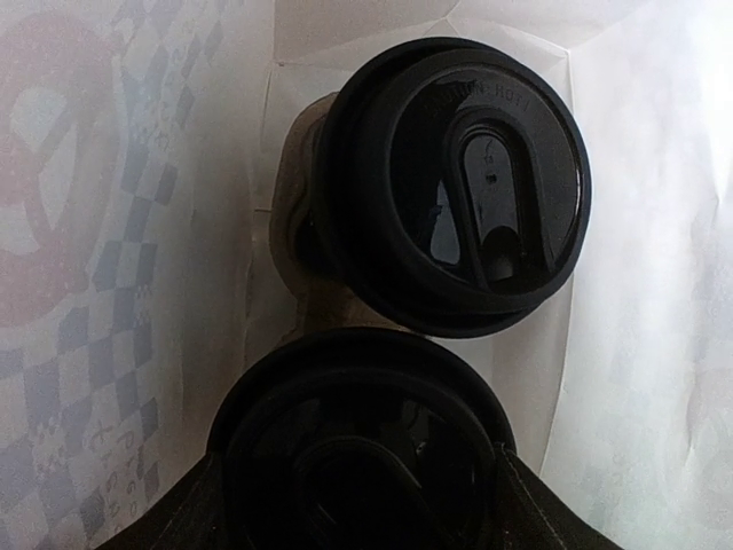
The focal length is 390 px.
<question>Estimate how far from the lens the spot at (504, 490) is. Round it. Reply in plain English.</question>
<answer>The spot at (504, 490) sits about 3 inches away.</answer>
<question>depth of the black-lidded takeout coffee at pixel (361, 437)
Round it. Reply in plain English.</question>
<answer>The black-lidded takeout coffee at pixel (361, 437) sits about 3 inches away.</answer>
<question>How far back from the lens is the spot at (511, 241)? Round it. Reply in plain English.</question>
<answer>I'd estimate 4 inches.</answer>
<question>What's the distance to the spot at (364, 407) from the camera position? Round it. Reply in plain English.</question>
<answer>Depth: 3 inches.</answer>
